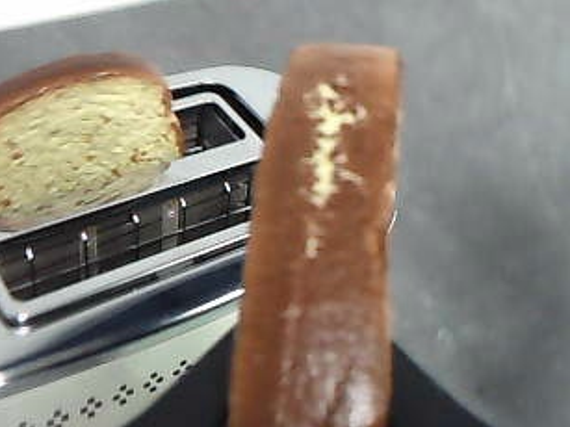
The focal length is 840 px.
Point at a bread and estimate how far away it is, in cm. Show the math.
Position in the image: (316, 273)
Endpoints: (239, 323), (389, 328)
Span in the image = √((389 - 239)² + (328 - 323)²) = 150 px
Real span ≈ 1.6 cm
Distance = focal length · real span / span in the image = 840 · 1.6 / 150 = 9.0 cm
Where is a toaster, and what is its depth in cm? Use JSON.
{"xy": [13, 329], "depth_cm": 32.6}
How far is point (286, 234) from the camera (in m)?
0.092
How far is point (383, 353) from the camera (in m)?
0.089
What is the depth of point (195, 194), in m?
0.404
